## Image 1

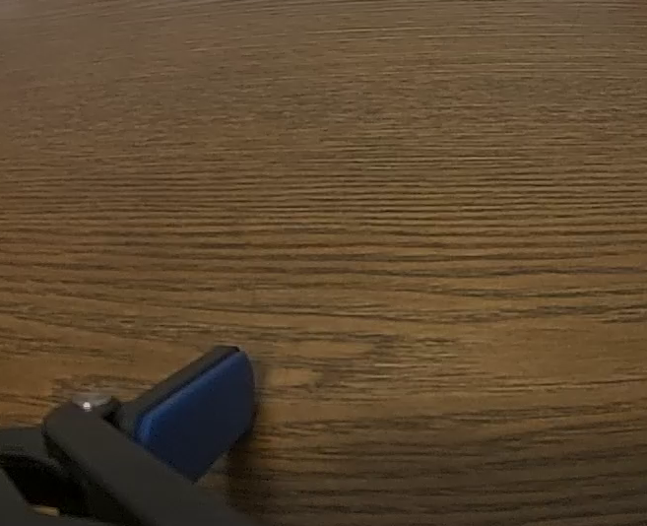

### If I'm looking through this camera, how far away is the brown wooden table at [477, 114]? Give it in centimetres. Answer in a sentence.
I'd estimate 23.4 cm.

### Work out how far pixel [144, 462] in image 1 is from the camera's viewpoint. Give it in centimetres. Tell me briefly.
Approximately 9.0 cm.

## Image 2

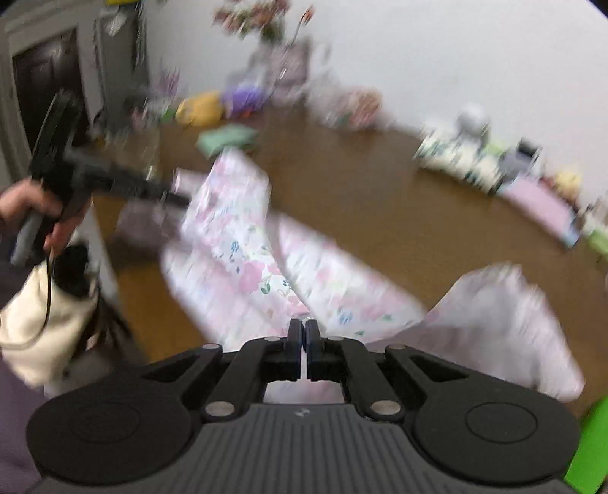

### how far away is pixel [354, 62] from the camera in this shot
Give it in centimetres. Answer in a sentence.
Its depth is about 74.6 cm.

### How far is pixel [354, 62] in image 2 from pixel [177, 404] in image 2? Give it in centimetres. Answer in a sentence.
That's roughly 98.0 cm.

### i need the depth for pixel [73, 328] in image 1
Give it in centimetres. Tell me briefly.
Looks like 19.1 cm.

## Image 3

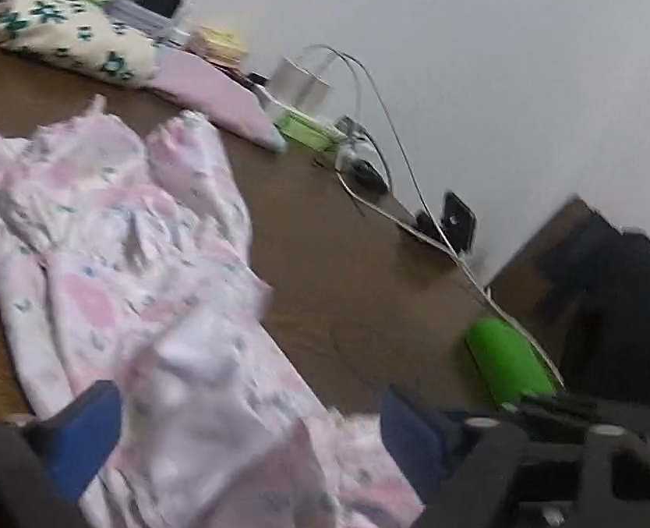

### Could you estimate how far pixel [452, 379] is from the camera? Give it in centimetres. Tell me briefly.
Maybe 45.1 cm.

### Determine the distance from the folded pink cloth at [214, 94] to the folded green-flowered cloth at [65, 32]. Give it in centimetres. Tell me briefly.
About 20.0 cm.

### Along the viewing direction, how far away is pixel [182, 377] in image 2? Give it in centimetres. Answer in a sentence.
The camera is 6.7 cm from pixel [182, 377] in image 2.

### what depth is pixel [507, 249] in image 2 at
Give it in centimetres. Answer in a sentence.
It's 34.1 cm away.

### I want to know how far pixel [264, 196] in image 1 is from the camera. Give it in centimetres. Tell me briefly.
Somewhere near 21.9 cm.

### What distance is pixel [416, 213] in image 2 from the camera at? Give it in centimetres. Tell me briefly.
Looks like 39.7 cm.

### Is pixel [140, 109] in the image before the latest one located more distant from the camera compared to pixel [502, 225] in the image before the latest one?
Yes

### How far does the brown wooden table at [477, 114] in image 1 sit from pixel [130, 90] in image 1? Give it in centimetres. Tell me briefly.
About 13.6 cm, straight-line.

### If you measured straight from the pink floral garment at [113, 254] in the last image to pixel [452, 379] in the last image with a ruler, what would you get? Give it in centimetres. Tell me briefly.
Close to 29.2 cm.

